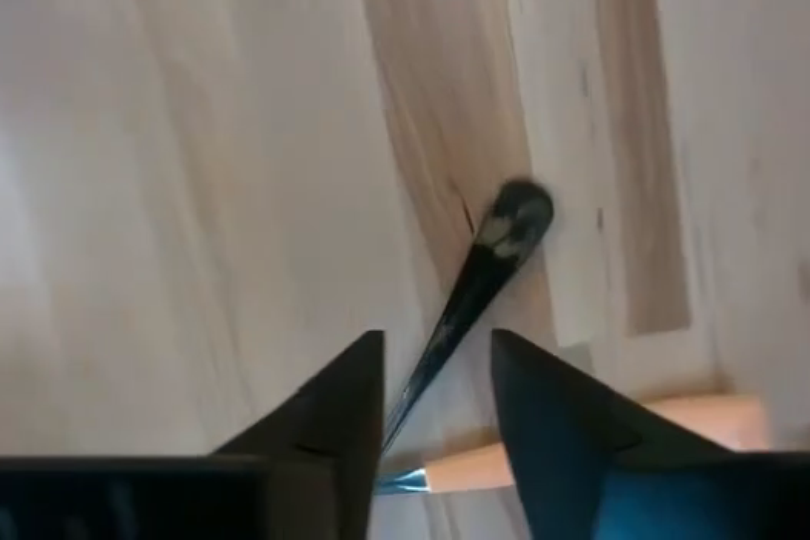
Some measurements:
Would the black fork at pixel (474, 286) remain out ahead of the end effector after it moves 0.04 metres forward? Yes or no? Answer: Yes
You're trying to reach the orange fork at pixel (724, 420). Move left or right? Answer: right
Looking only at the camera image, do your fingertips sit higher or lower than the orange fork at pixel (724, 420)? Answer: Higher
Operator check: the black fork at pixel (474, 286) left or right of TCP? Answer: right
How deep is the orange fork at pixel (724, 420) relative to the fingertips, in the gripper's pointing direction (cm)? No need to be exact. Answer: 4
